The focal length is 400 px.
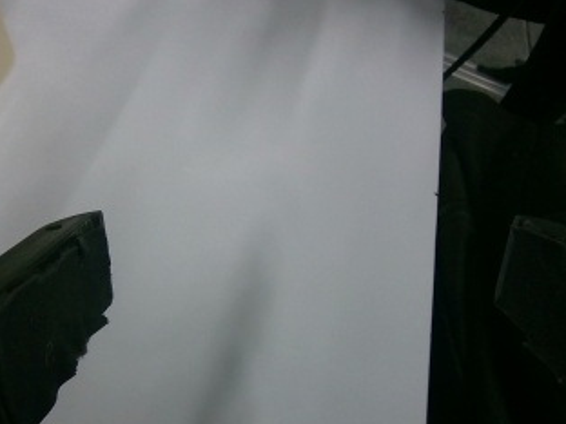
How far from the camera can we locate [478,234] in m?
0.260

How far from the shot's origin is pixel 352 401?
19.5 cm

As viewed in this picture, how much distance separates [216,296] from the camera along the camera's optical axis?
20.0 centimetres

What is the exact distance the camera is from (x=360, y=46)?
0.321 m

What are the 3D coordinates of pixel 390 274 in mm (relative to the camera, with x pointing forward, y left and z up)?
(233, -63, -37)

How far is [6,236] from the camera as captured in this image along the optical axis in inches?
7.32

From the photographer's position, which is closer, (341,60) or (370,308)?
(370,308)

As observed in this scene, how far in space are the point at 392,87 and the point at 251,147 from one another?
0.132m

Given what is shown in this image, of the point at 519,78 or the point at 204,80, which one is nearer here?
the point at 204,80

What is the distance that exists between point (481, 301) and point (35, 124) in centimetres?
27.7

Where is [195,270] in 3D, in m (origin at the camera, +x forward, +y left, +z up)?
(0.203, 0.046, -0.031)

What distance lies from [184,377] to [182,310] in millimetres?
31

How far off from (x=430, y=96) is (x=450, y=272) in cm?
14.7

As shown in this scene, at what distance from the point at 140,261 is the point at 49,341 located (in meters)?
0.136

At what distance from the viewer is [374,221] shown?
0.810 feet

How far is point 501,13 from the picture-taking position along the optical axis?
0.437 metres

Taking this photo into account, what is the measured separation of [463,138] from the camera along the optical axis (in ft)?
0.985

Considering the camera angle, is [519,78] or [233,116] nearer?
[233,116]

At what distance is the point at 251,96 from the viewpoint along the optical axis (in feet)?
0.878

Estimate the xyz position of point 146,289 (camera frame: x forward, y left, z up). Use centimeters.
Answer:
(19.3, 6.8, -3.8)

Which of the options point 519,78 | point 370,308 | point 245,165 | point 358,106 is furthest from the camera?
point 519,78

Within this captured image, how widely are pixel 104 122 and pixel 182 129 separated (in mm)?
45

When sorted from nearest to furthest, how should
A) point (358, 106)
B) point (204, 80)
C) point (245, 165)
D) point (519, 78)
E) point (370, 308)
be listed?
point (370, 308), point (245, 165), point (204, 80), point (358, 106), point (519, 78)
